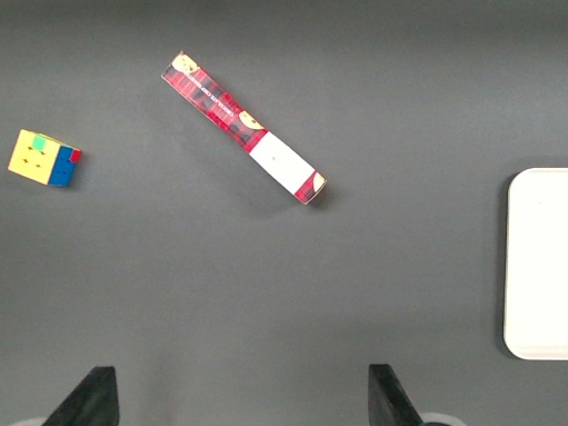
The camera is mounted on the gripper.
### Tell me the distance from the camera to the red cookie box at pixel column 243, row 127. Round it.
~0.52 m

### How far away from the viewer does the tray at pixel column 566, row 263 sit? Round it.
~0.60 m

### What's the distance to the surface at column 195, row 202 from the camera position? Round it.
~0.59 m

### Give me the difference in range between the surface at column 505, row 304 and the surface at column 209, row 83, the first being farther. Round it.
~0.08 m

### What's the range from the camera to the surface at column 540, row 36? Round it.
~0.58 m

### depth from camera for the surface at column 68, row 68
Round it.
~0.58 m

